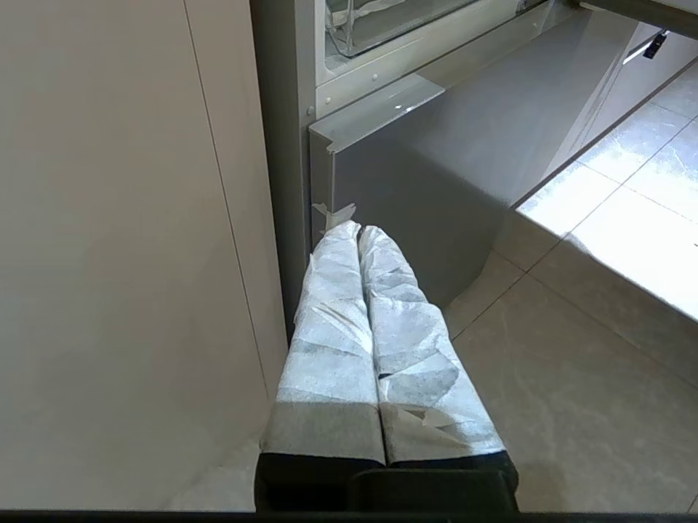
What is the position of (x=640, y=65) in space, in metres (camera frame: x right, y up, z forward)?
(0.909, 0.618, 1.569)

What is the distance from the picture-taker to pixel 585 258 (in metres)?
1.473

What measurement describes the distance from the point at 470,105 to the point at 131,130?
18.55 inches

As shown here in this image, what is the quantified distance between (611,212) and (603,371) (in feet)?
1.975

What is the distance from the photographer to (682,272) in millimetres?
1461

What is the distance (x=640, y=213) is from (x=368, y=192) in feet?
4.390

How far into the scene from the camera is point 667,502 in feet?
3.457

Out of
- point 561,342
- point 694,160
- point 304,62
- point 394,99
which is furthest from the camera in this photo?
point 694,160

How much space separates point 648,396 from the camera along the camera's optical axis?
3.952ft

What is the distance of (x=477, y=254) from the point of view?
1224mm

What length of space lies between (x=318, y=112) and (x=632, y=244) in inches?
51.82

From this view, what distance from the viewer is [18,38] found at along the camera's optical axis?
1.022 feet

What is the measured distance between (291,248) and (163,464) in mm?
511

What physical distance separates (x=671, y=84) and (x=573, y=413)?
1.647m

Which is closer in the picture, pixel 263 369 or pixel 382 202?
pixel 382 202

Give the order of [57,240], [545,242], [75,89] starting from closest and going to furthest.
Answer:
[75,89] → [57,240] → [545,242]

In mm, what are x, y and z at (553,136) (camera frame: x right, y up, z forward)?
(567, 350, 1377)

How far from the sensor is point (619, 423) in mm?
1160

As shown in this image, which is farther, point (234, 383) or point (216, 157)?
point (234, 383)

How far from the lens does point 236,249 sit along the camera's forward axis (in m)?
0.638

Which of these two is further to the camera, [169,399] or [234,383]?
[234,383]

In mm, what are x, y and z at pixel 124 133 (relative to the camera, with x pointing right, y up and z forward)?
(-201, 115, 413)

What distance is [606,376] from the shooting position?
4.038ft
